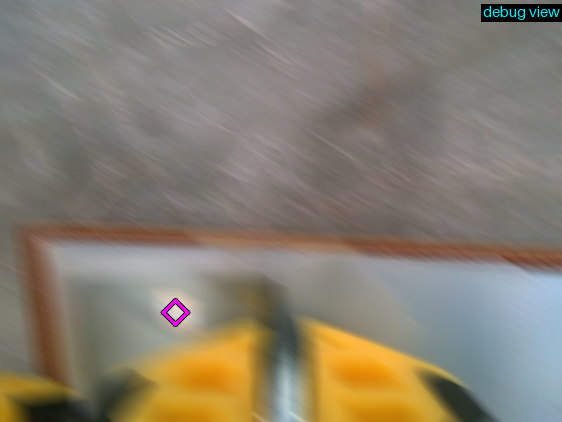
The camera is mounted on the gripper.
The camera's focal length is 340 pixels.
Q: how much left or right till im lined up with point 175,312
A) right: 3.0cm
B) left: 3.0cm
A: B
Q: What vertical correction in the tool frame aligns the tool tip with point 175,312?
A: Up: 0.6cm.
